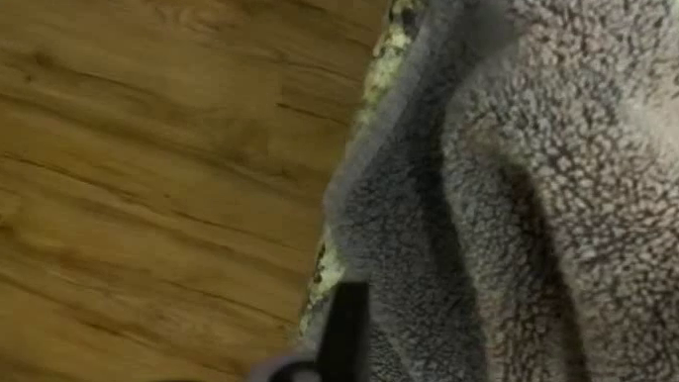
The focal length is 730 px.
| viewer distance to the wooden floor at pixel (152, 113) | 1.31m |
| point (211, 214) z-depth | 1.36m |
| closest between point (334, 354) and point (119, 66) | Point (334, 354) |
